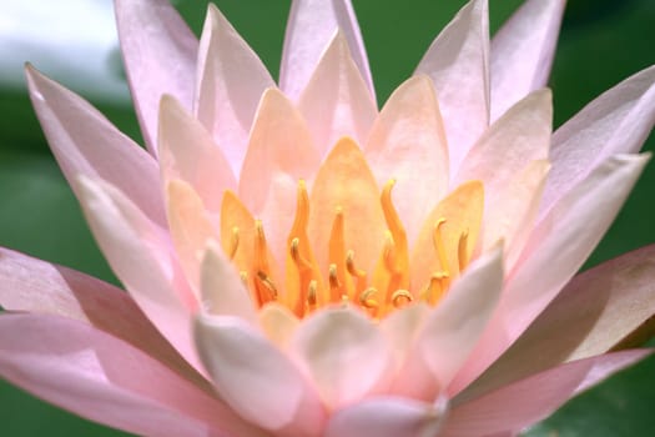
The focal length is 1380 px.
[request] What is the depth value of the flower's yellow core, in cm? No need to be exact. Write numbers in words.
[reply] twenty centimetres
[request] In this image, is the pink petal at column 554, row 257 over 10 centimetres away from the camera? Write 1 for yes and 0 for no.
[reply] 1
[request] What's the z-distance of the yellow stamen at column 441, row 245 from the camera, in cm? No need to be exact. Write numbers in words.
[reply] nineteen centimetres
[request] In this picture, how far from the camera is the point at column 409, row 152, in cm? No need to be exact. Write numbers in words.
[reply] twenty centimetres
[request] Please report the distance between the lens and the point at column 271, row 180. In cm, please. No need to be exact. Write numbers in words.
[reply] twenty centimetres
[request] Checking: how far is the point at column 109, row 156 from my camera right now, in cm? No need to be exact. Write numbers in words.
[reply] nineteen centimetres
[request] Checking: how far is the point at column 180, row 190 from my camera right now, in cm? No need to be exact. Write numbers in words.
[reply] eighteen centimetres
